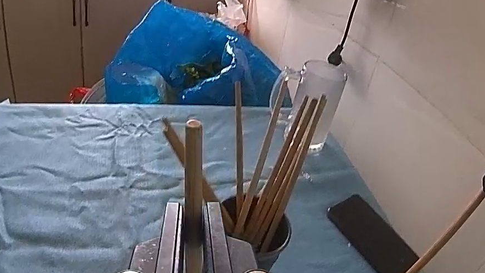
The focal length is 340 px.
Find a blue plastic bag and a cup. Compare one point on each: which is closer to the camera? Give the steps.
Blue plastic bag: at (173, 40), depth: about 86.8 cm
Cup: at (318, 77), depth: about 52.4 cm
Comparison: 52.4 < 86.8
Closer: cup
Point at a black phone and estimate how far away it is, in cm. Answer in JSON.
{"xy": [373, 237], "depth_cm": 43.1}
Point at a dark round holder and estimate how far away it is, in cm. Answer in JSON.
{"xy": [268, 255], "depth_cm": 29.7}
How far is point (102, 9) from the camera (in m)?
1.397
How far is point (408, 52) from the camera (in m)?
0.555
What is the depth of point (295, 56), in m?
1.003
